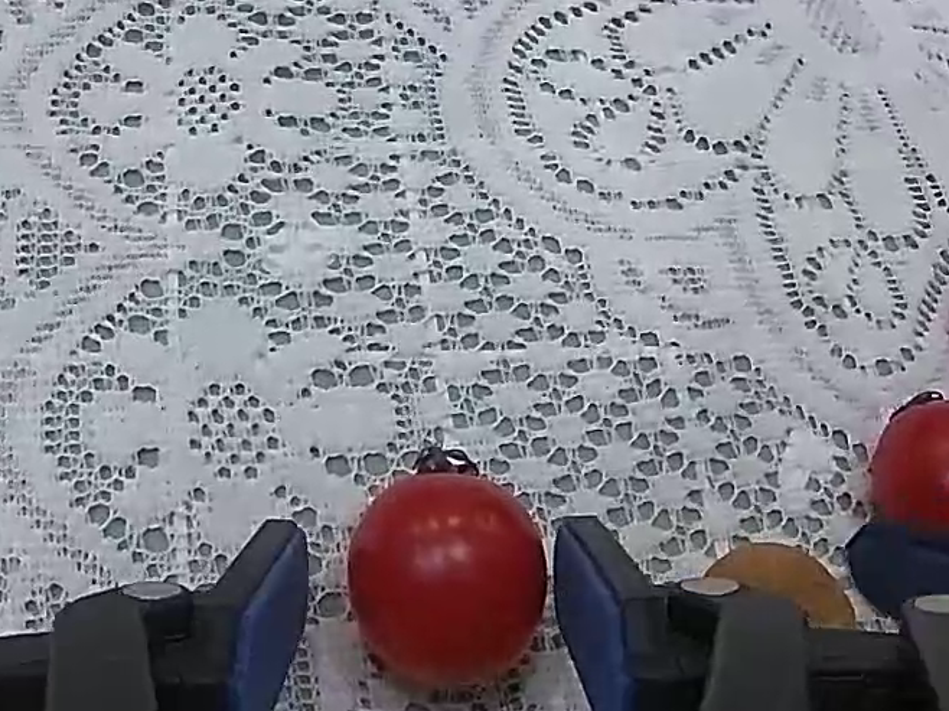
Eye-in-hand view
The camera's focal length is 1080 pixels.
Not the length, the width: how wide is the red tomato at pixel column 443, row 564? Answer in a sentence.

The physical width of the red tomato at pixel column 443, row 564 comes out to 0.032 m.

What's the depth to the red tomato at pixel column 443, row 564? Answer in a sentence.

The distance from the camera to the red tomato at pixel column 443, row 564 is 0.150 m.

